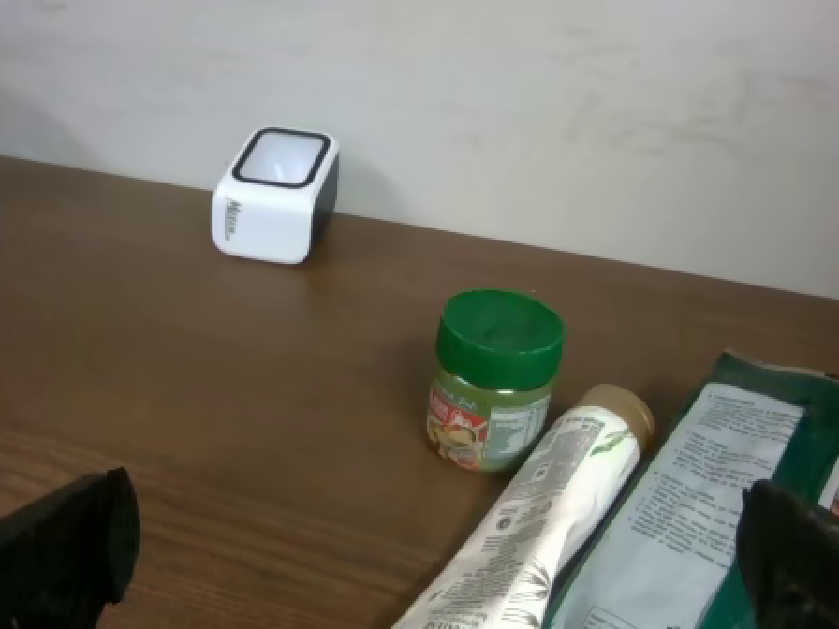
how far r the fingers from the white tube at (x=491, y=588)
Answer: It measures 16.7cm.
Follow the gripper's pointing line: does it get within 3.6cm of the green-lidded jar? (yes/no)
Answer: No.
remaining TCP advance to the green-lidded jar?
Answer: 19.8cm or so.
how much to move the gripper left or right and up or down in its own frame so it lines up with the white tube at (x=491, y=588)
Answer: It's 2.7cm right and 13.4cm down.
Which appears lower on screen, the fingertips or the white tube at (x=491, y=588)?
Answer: The white tube at (x=491, y=588) is lower in the image.
